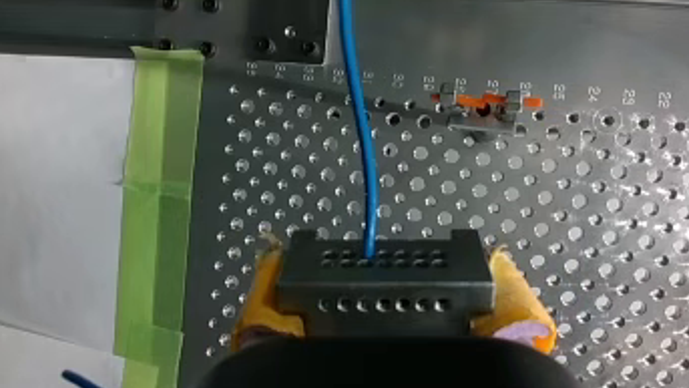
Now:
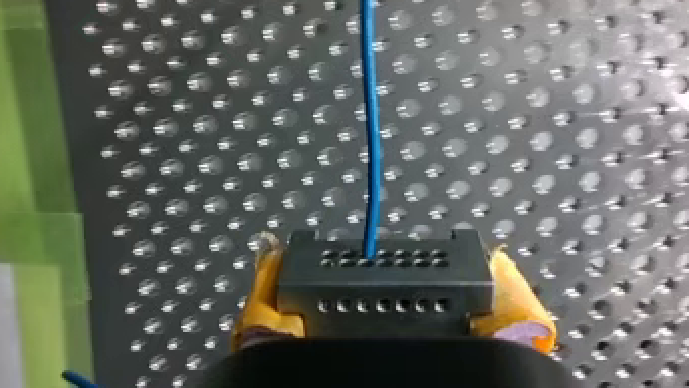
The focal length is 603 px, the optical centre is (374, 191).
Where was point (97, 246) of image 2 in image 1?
[190, 359]
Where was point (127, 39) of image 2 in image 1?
[243, 220]
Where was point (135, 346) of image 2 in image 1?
out of view
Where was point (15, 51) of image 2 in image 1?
[162, 211]
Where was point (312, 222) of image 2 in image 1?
hidden
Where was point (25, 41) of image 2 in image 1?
[171, 206]
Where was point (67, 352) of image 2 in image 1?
out of view
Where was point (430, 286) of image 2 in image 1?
moved
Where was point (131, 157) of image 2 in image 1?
[228, 302]
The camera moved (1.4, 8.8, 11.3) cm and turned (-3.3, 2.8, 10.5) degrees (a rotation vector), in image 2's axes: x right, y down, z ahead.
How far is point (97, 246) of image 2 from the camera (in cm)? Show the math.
In image 1: (190, 359)
Lens distortion: small
Without the rotation = (190, 359) rotated by (3.3, -2.8, -10.5) degrees = (191, 358)
Parallax in y = 358 − 246 = 112 px
Pixels from centre = 358 − 191 = 167 px
Depth = (focal length × move down − pixels from centre × move ahead) / parallax = (603 × 8.8 − 167 × 11.3) / 112 = (5306.4 − 1887.1) / 112 = 3419.3 / 112 = 30.5 cm
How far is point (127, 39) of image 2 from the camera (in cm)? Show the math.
In image 1: (243, 220)
Lens distortion: small
Without the rotation = (243, 220) rotated by (3.3, -2.8, -10.5) degrees = (217, 212)
Parallax in y = 212 − 39 = 173 px
Pixels from centre = 212 − 191 = 21 px
Depth = (focal length × move down − pixels from centre × move ahead) / parallax = (603 × 8.8 − 21 × 11.3) / 173 = (5306.4 − 237.3) / 173 = 5069.1 / 173 = 29.3 cm
